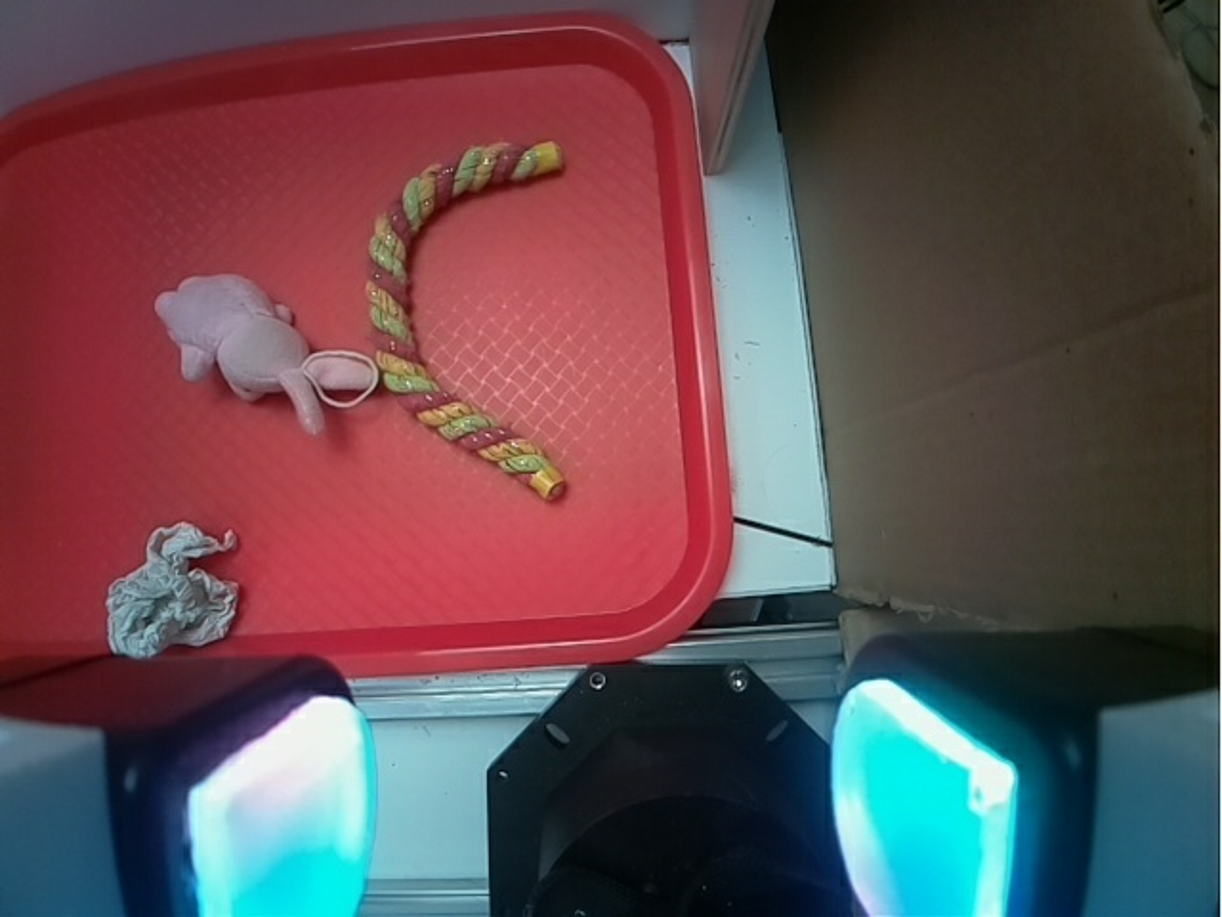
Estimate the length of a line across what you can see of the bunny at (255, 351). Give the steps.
Real size ≈ 4.6 cm
Opposite edges: (231, 389), (286, 306)
Size in pixels = √((286 − 231)² + (389 − 306)²) = 100 px
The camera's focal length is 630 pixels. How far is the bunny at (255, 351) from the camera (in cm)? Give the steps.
Distance from the camera = focal length × real size ÷ size in pixels = 630 × 4.6 ÷ 100 = 29.0 cm
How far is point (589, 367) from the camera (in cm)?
29.3
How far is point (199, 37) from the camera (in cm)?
28.4
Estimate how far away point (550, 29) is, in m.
0.292
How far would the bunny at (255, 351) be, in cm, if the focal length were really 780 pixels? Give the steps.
Distance from the camera = focal length × real size ÷ size in pixels = 780 × 4.6 ÷ 100 = 35.9 cm
